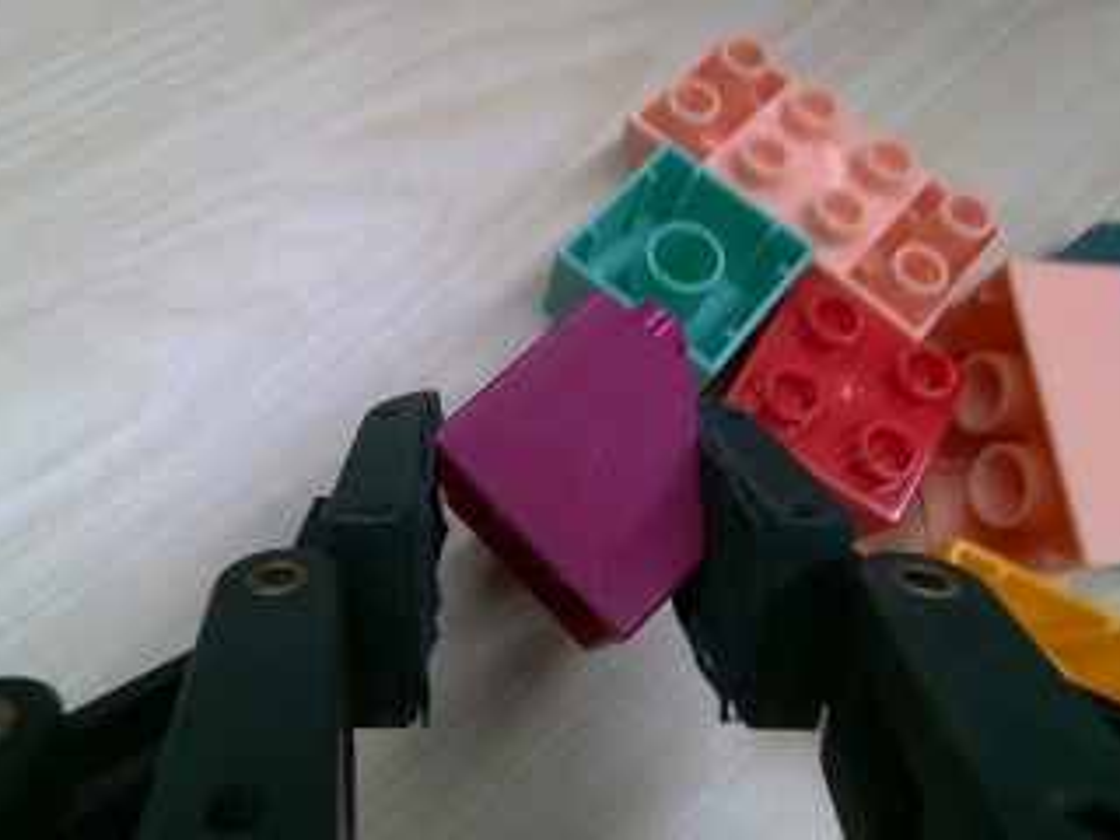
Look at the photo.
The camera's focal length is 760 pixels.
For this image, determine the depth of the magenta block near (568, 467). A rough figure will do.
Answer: It's roughly 0.09 metres from the lens.
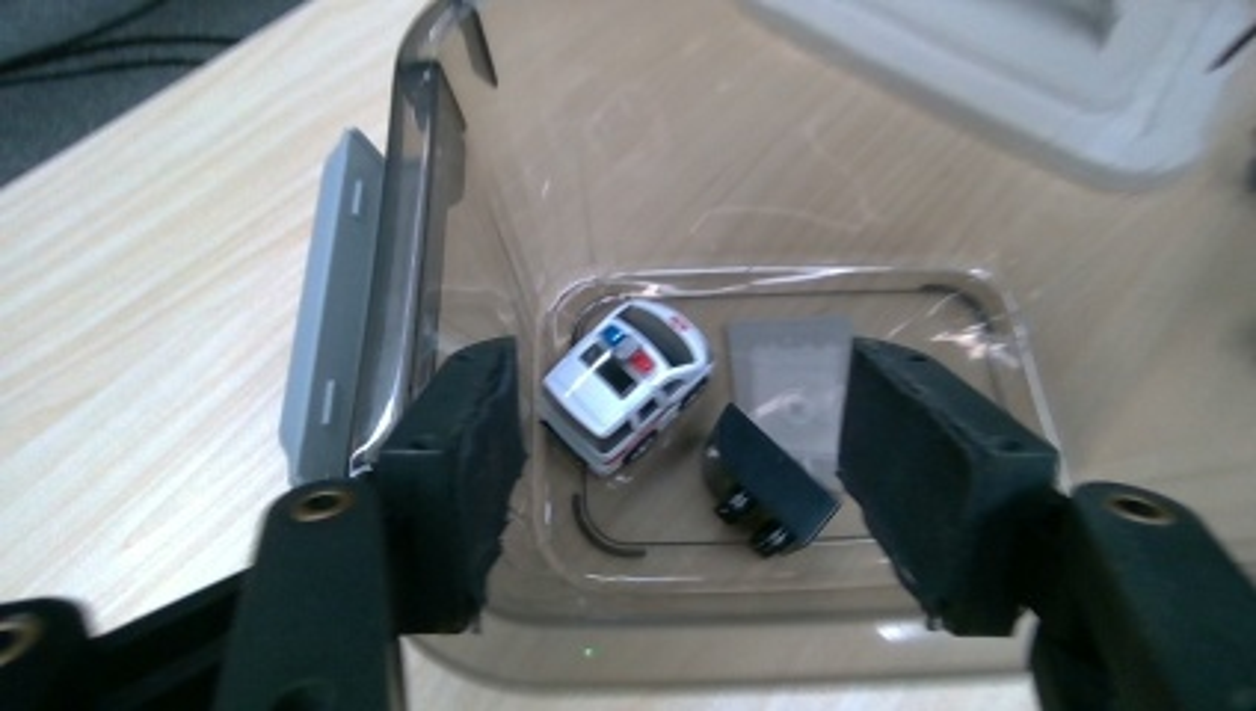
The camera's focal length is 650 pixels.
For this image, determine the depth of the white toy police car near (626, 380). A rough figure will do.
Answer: It's roughly 0.21 metres from the lens.
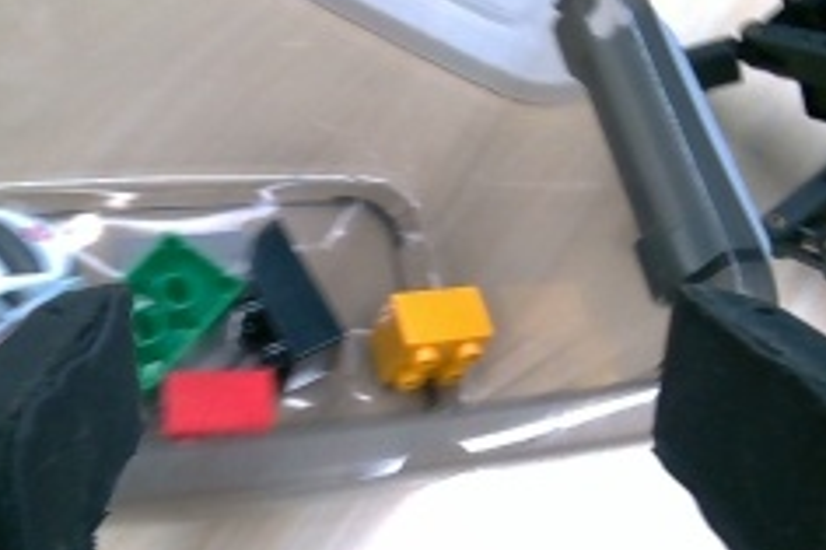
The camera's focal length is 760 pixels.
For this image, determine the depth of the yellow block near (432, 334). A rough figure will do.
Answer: It's roughly 0.25 metres from the lens.
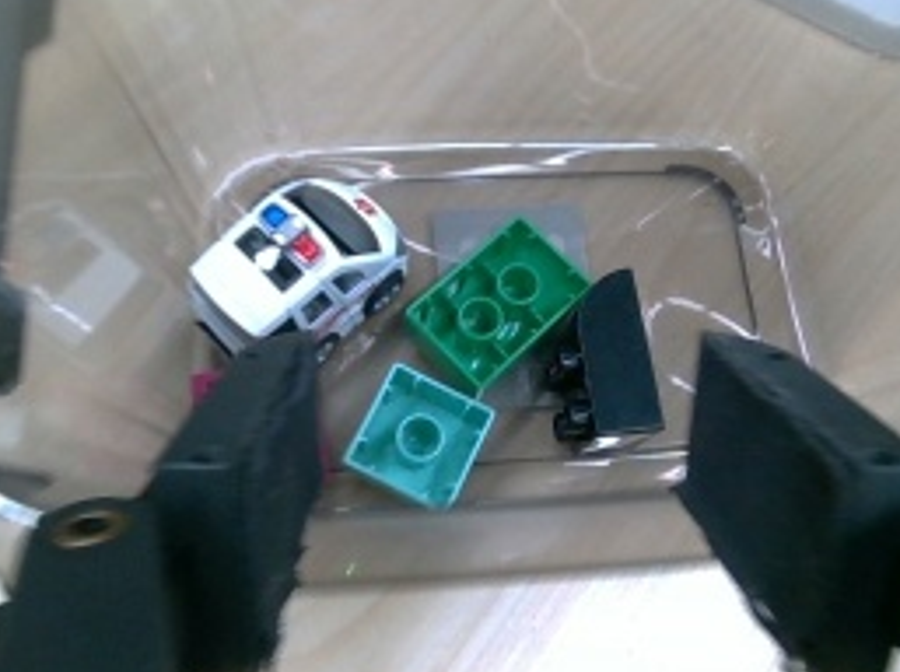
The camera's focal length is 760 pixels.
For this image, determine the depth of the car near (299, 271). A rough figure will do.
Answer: It's roughly 0.21 metres from the lens.
